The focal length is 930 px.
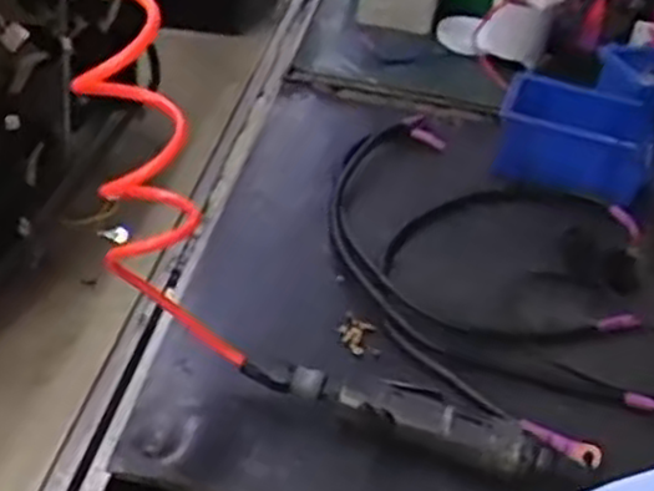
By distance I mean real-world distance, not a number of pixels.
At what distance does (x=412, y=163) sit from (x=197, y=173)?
0.29 metres

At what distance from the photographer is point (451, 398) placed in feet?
2.38

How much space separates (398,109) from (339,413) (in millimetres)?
504

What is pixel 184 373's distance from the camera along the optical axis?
725 millimetres

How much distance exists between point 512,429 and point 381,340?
0.16 m

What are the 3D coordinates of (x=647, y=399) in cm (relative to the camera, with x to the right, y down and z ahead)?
(25.2, 12.1, 73.7)

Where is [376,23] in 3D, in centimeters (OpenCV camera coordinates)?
(6.6, -29.5, 123.3)

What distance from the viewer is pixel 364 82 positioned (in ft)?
3.68

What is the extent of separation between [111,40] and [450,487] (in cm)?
49.8

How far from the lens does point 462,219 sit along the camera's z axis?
900mm

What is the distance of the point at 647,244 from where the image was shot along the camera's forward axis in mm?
906

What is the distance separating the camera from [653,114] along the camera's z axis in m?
1.00

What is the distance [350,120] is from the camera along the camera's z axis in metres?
1.06

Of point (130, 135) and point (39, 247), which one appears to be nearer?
point (39, 247)

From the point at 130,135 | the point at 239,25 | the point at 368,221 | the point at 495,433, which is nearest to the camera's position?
the point at 495,433

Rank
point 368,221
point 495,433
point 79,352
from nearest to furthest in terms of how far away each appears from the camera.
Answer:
point 495,433 → point 79,352 → point 368,221

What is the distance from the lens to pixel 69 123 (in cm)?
86.2

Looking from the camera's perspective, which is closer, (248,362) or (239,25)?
(248,362)

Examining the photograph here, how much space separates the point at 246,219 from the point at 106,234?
13.3cm

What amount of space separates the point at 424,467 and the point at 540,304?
0.777 ft

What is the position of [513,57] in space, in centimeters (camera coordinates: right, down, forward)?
(23.2, -23.3, 115.8)

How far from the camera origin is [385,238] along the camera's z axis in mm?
873

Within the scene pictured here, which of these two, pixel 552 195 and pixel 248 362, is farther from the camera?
pixel 552 195
